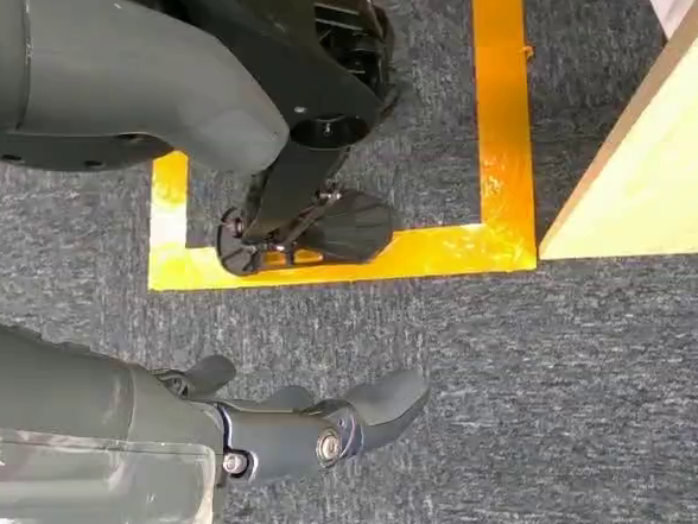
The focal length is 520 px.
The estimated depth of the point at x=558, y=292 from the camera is 64.4 centimetres.
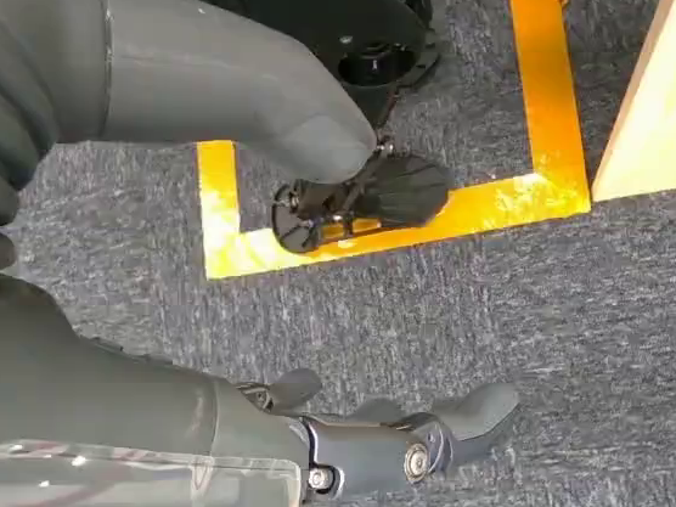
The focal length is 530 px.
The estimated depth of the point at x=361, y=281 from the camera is 71.6 centimetres.
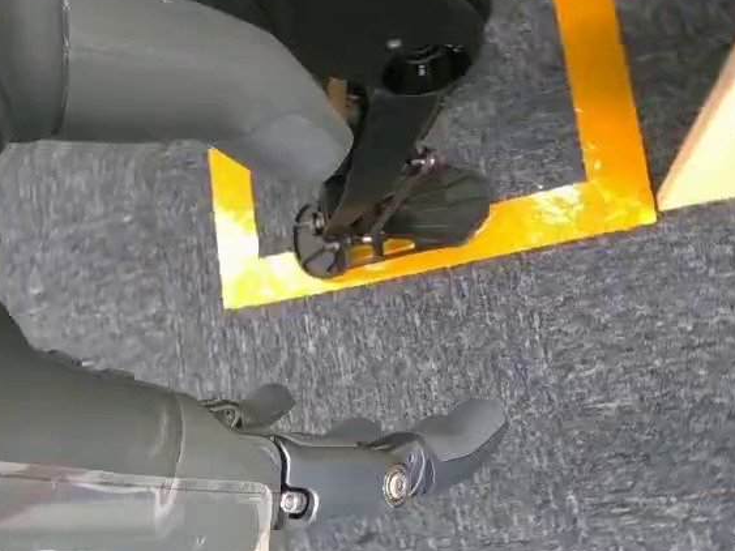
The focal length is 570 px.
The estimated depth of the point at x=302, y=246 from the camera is 72.1 centimetres.
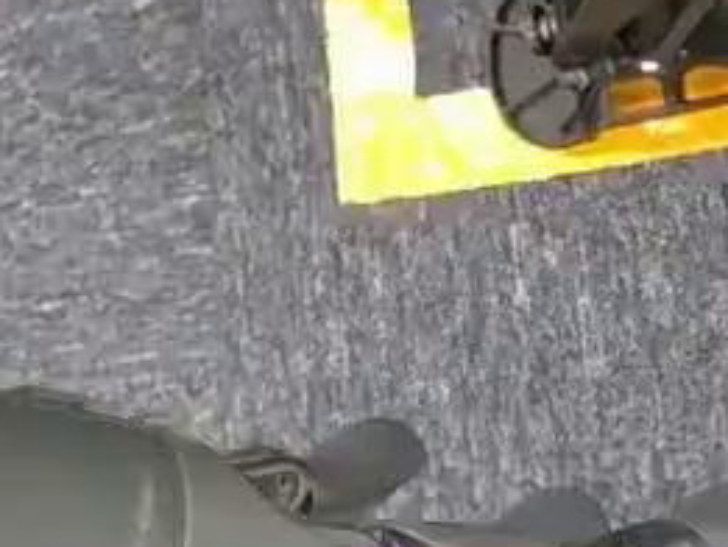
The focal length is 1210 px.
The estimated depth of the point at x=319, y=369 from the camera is 79.5 centimetres.
